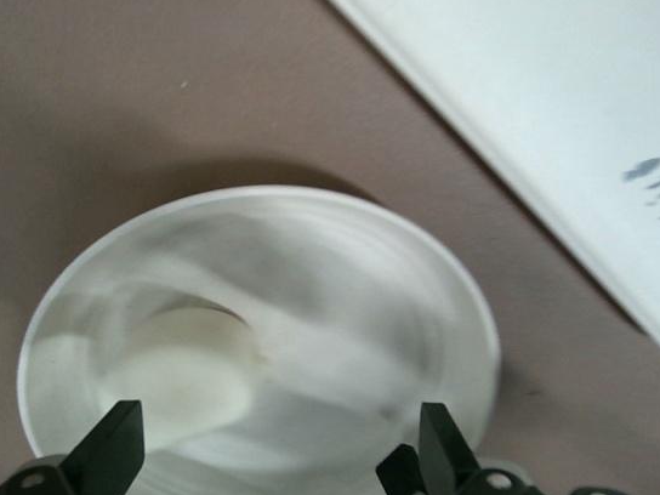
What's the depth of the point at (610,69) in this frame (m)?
0.179 m

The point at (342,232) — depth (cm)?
18.2 cm

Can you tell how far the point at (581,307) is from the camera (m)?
0.225 m

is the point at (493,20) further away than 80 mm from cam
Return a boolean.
true

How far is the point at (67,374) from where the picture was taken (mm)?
183 mm

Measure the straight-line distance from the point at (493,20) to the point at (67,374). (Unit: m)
0.209 m

